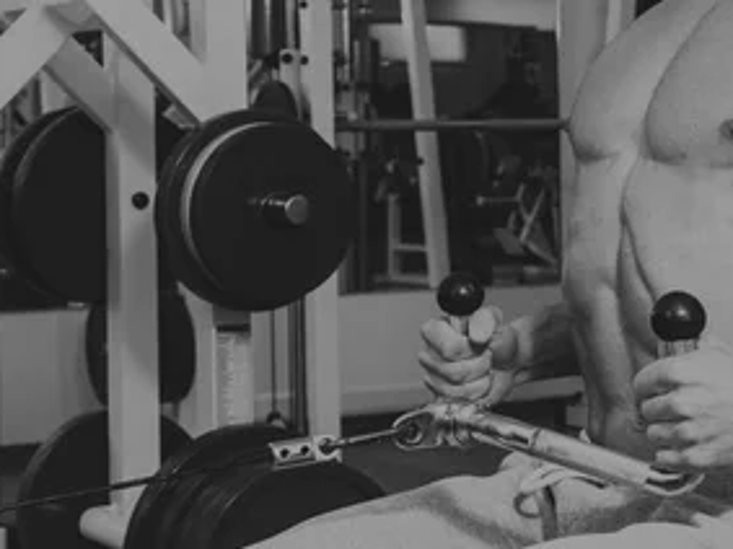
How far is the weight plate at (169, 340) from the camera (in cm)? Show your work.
Opposite edges: (168, 287), (167, 404)
Actual span ≈ 26.7 cm
Span in pixels = √((168 − 167)² + (404 − 287)²) = 117 px
Focal length ≈ 1880 px
Depth = focal length × actual span ÷ span in pixels = 1880 × 26.7 ÷ 117 = 429.0 cm
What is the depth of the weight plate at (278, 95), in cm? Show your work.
Opposite edges: (252, 100), (299, 111)
Actual span ≈ 9.6 cm
Span in pixels = √((299 − 252)² + (111 − 100)²) = 48 px
Depth = focal length × actual span ÷ span in pixels = 1880 × 9.6 ÷ 48 = 376.0 cm
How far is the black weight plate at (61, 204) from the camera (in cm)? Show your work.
Opposite edges: (62, 108), (62, 302)
Actual span ≈ 32.2 cm
Span in pixels = 302 − 108 = 194 px
Depth = focal length × actual span ÷ span in pixels = 1880 × 32.2 ÷ 194 = 312.0 cm
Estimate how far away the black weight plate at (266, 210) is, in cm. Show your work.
Opposite edges: (254, 108), (254, 313)
Actual span ≈ 29.4 cm
Span in pixels = 313 − 108 = 205 px
Depth = focal length × actual span ÷ span in pixels = 1880 × 29.4 ÷ 205 = 269.6 cm
